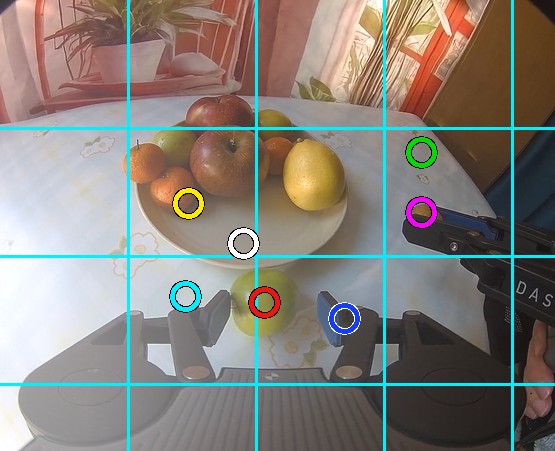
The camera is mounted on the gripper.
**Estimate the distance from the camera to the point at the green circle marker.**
approx. 37.4cm

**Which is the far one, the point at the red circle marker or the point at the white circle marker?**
the point at the white circle marker

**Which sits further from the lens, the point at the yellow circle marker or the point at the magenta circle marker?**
the point at the yellow circle marker

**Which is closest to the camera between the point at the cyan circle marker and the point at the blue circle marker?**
the point at the blue circle marker

